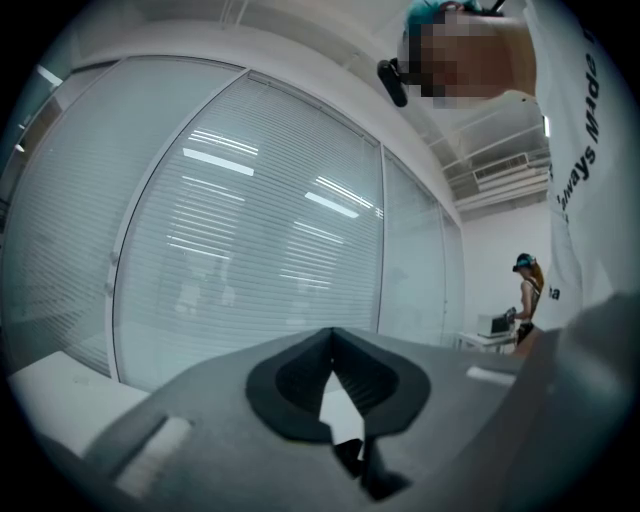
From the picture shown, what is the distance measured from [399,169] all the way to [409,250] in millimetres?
827

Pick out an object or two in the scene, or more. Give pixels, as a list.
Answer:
- person (526, 291)

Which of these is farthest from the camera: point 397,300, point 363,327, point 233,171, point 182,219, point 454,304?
point 454,304

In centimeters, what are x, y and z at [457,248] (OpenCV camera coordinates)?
(223.4, -10.0, 199.2)

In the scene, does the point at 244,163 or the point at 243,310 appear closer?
the point at 243,310

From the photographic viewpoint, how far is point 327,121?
0.90 meters

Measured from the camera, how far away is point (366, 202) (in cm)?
93.9

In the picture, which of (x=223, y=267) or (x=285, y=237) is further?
(x=285, y=237)

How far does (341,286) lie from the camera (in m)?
0.76

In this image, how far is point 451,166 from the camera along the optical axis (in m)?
2.22

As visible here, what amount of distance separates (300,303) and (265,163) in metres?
0.68

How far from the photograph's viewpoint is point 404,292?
1023 millimetres

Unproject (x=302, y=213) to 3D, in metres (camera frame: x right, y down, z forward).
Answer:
(-0.092, -0.197, 0.702)

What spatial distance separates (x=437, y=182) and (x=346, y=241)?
7.639ft

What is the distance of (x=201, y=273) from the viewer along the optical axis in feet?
1.52

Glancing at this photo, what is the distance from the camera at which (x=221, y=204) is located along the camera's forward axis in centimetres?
52.7

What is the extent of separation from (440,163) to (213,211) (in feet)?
12.53

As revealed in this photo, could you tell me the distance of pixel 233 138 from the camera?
0.56 metres
